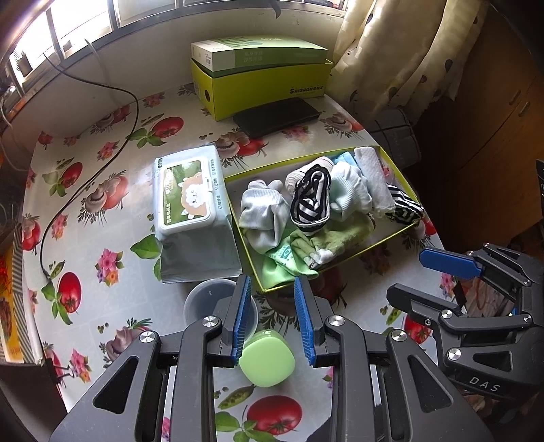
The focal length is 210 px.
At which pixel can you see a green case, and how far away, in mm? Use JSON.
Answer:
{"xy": [267, 360], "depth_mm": 162}

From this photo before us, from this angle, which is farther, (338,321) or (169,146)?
(169,146)

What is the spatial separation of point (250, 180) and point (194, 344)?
9.43 inches

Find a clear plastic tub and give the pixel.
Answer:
(207, 299)

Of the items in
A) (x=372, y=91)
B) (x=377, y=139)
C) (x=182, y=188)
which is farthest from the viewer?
(x=377, y=139)

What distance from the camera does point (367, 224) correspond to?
0.251m

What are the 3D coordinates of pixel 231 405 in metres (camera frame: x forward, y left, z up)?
(0.184, 0.048, -0.218)

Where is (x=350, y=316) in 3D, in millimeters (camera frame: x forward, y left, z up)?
(241, -103, -115)

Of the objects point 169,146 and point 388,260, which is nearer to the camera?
point 388,260

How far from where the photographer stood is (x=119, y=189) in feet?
0.922

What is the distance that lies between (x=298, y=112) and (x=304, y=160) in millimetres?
155

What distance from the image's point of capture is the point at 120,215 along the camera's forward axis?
265 millimetres

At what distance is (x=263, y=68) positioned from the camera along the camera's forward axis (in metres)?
0.292

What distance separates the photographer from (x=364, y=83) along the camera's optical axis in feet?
1.287

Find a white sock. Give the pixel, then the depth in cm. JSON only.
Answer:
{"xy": [347, 190], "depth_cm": 23.0}

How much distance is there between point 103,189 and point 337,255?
1.272 ft

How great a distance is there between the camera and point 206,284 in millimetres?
185

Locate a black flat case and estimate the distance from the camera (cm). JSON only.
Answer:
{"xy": [275, 116], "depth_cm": 36.0}

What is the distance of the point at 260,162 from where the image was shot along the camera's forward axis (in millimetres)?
321

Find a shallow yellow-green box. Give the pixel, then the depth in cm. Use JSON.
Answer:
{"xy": [343, 260], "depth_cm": 23.3}

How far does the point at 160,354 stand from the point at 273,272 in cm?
17.0

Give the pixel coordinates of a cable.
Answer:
(106, 165)

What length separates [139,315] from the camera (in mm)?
215
